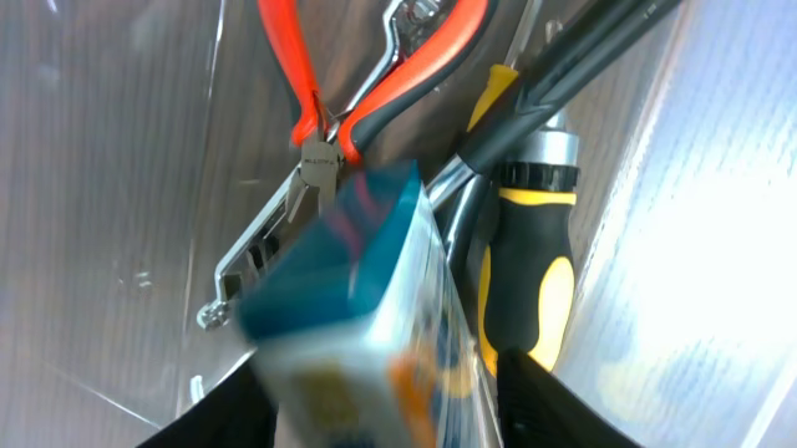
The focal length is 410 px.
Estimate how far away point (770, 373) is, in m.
0.143
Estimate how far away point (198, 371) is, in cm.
19.4
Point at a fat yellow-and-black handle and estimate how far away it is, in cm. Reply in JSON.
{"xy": [527, 281], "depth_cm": 11.6}
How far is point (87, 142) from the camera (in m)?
0.187
